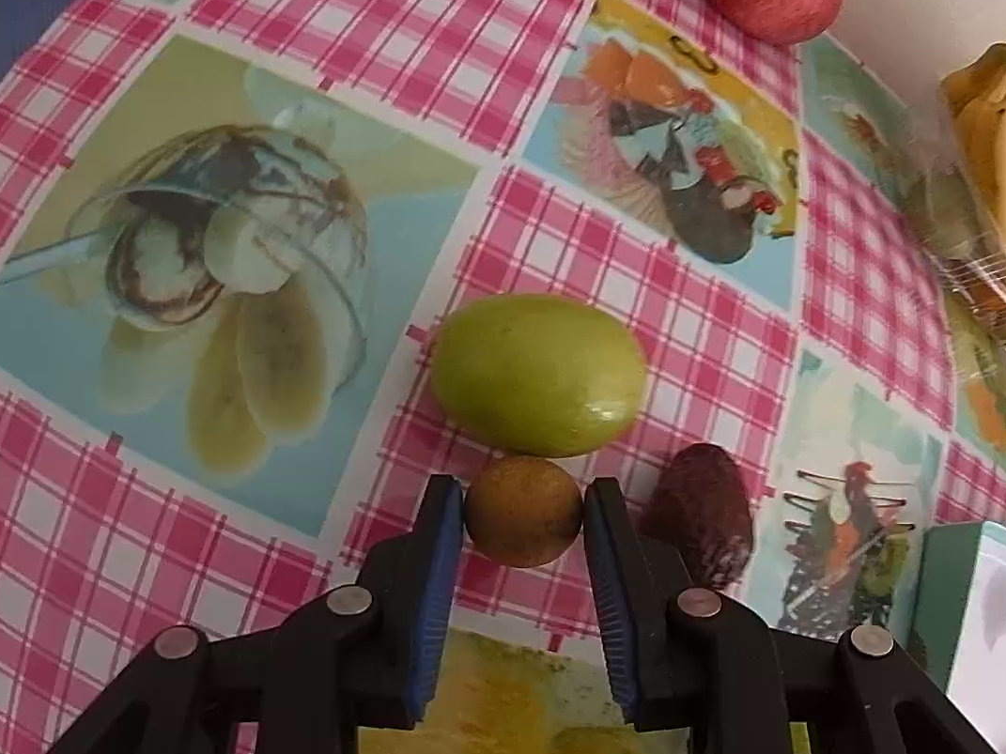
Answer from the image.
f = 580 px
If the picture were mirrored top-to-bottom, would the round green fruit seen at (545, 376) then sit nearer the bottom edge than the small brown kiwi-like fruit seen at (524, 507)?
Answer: Yes.
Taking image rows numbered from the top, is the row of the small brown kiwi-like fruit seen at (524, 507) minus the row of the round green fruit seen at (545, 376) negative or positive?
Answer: Positive.
